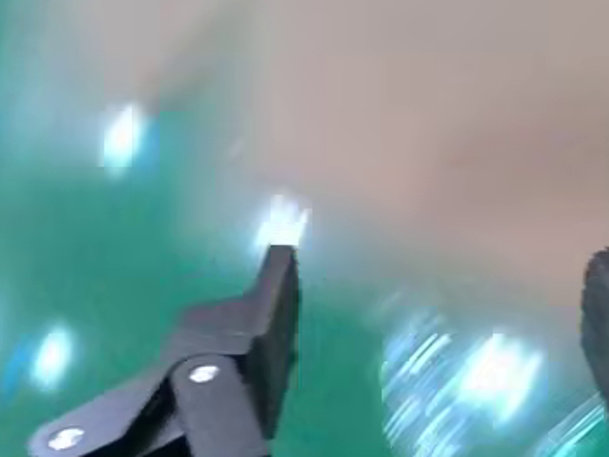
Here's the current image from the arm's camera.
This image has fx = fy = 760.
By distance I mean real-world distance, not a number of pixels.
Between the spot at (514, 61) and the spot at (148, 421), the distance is 22.8 centimeters.
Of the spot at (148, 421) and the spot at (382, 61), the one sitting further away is the spot at (382, 61).
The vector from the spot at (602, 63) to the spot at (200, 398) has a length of 22.3 centimeters.
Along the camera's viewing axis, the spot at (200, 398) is 11.3 centimeters out.
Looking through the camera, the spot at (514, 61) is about 29.4 centimeters away.
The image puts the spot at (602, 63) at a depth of 27.5 centimeters.
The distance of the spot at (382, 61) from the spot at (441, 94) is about 3.1 centimeters.
